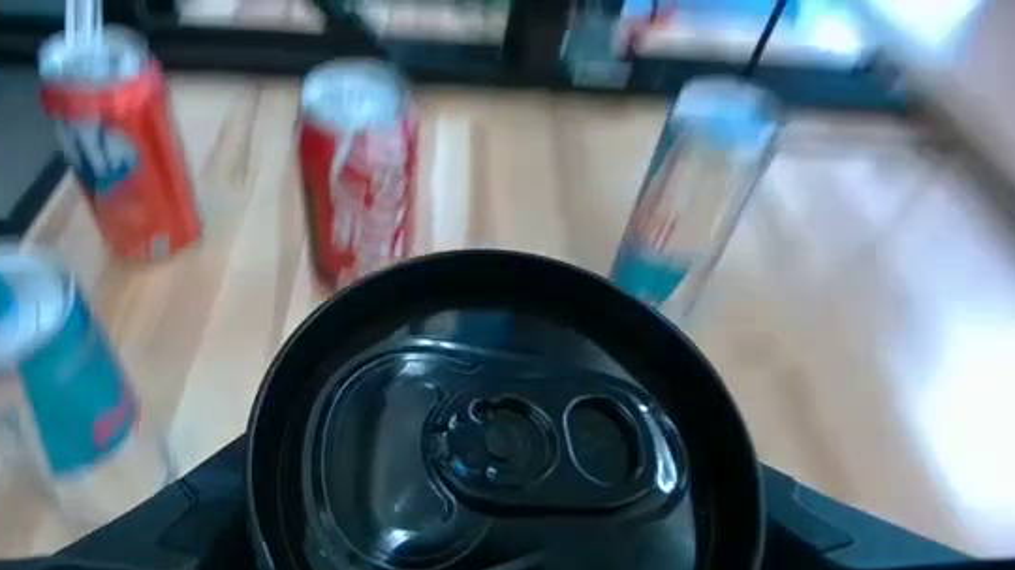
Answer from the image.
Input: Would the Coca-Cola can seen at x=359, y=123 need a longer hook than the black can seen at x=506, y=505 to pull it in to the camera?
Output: yes
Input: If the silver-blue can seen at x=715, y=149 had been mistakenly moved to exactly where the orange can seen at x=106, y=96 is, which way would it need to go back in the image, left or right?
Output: right
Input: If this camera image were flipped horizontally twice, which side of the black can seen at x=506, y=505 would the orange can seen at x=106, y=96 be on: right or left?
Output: left
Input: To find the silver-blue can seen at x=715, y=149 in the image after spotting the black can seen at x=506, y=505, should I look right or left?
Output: right
